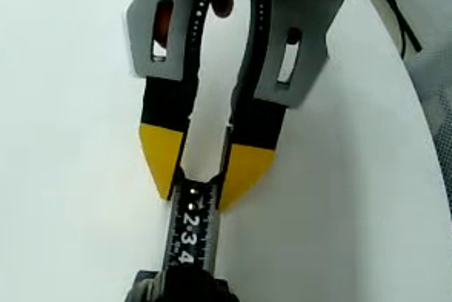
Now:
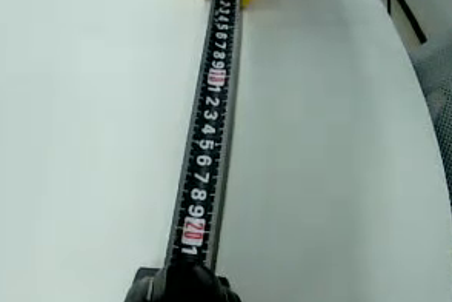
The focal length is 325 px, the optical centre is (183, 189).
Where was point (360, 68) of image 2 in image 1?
[360, 75]
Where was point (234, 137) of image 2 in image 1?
hidden
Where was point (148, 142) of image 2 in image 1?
hidden
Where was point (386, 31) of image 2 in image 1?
[384, 41]
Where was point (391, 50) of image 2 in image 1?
[389, 58]
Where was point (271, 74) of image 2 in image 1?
hidden
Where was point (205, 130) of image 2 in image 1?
moved
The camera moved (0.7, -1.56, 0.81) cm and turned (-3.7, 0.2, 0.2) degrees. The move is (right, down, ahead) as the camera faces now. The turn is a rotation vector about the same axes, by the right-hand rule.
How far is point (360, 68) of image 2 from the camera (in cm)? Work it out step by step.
In image 1: (360, 75)
Lens distortion: too large to triangulate
Depth by eye ≈ 22.8 cm
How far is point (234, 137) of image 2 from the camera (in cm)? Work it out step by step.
In image 1: hidden, so can't triangulate
Depth by eye ≈ 20.2 cm
